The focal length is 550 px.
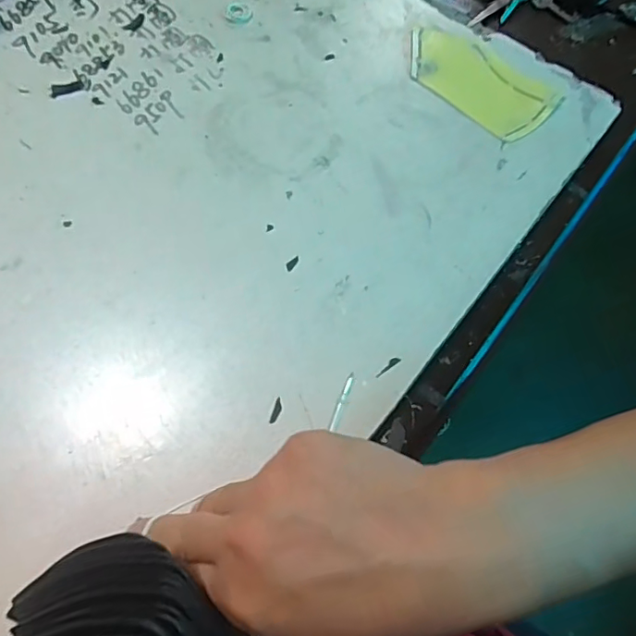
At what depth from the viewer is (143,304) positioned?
0.362 meters

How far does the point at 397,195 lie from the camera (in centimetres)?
40.5

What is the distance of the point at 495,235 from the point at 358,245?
0.098m

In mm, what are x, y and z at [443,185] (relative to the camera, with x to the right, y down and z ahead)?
(93, -99, 410)

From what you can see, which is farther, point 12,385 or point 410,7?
point 410,7

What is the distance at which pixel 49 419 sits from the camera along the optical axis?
331 millimetres

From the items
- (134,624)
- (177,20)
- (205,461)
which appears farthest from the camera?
(177,20)

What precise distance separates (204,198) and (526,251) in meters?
0.235

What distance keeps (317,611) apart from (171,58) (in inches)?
16.62

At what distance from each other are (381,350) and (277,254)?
0.321 ft

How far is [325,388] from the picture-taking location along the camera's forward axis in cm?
34.4

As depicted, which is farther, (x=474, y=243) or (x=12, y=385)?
(x=474, y=243)

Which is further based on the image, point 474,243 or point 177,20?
point 177,20

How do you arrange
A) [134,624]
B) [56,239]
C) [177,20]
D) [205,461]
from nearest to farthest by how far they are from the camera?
[134,624] → [205,461] → [56,239] → [177,20]

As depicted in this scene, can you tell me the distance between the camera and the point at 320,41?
18.17 inches

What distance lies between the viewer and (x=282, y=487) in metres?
0.202

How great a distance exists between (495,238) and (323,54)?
0.695 ft

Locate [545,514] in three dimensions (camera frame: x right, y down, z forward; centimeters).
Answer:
(8.5, 7.3, 20.5)

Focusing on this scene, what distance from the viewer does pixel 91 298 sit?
36.2 centimetres

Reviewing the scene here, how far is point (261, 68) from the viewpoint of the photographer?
1.457 feet

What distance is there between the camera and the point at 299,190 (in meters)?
0.401

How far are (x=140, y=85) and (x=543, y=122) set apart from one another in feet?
1.045

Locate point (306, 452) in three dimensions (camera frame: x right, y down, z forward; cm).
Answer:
(-0.4, 5.1, 20.9)
